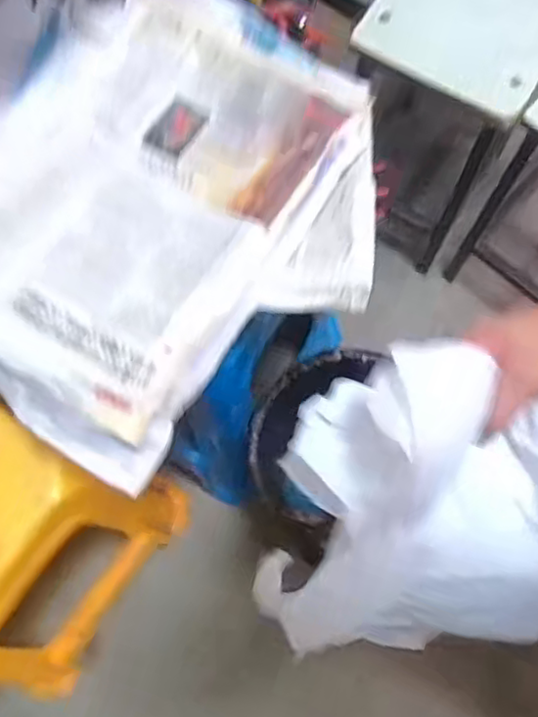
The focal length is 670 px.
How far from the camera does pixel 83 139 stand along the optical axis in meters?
0.669

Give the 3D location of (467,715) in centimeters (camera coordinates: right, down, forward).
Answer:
(32.1, 58.3, 104.8)

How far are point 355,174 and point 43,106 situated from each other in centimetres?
30.6

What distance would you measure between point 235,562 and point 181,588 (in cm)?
10.5

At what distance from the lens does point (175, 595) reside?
1.139 m

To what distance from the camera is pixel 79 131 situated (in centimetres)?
67.0

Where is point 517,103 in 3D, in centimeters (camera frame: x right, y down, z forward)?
(31.2, -31.5, 86.3)

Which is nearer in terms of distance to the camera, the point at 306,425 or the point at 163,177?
the point at 306,425

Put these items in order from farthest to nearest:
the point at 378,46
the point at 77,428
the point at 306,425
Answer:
the point at 378,46
the point at 77,428
the point at 306,425

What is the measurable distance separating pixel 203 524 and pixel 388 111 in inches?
31.72

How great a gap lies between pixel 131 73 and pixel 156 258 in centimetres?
20.3

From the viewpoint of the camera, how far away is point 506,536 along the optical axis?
0.405 meters

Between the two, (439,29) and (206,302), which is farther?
(439,29)

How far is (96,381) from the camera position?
58.4 cm

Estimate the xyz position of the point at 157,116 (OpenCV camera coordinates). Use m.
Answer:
(-0.110, -0.237, 0.691)

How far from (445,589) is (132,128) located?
0.520m

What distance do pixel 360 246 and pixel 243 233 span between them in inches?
4.33

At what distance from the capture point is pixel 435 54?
0.881 m

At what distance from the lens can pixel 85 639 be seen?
3.058ft

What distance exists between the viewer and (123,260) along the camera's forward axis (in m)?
0.631

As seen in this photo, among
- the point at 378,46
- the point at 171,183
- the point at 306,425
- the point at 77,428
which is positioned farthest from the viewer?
the point at 378,46

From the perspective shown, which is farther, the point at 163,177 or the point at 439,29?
the point at 439,29

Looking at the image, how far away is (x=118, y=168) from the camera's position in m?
0.666
